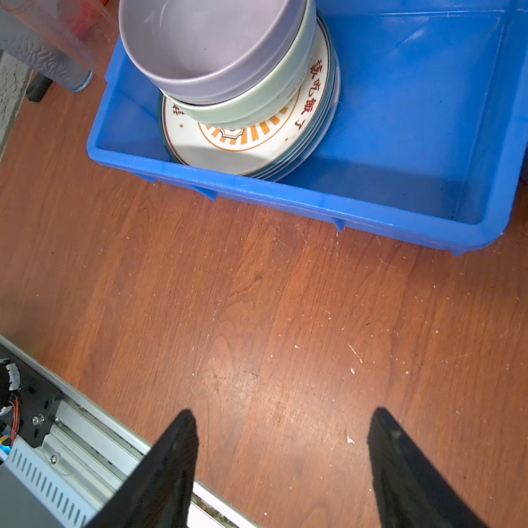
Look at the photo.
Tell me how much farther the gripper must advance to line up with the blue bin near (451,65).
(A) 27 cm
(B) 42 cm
(A) 27 cm
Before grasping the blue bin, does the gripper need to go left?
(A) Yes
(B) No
(B) No
